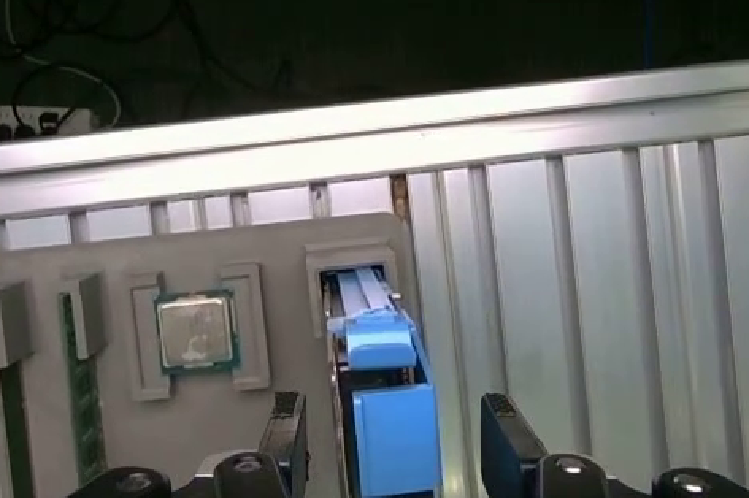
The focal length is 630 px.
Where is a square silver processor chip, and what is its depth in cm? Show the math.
Location: (195, 325)
Endpoints: (192, 295), (198, 367)
Apparent span = sqrt((198 - 192)**2 + (367 - 295)**2) = 72 px
Actual span ~ 3.4 cm
Distance = focal length * actual span / apparent span = 630 * 3.4 / 72 = 29.8 cm
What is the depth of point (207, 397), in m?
0.302
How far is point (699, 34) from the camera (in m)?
1.163
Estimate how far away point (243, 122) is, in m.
0.309
